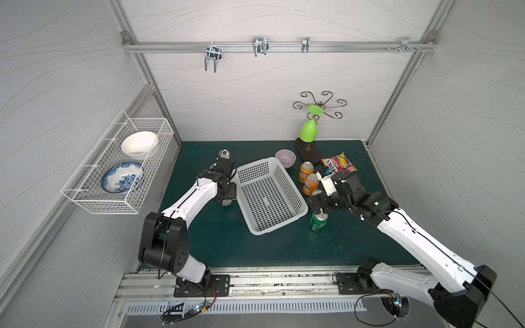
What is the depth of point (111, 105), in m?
0.72
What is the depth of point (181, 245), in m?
0.45
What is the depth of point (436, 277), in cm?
43.4
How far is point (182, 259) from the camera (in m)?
0.46
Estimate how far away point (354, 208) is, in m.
0.54
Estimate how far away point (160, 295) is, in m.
0.74
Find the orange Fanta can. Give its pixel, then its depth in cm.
(306, 167), 99.3 cm
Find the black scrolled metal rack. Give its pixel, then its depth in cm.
(318, 108), 95.1 cm
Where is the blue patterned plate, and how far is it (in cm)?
(119, 178), 66.3 cm
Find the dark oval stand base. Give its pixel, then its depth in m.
(308, 152), 1.186 m
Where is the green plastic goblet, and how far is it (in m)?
(307, 134), 1.006 m
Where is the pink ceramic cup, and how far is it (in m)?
(288, 158), 1.130 m
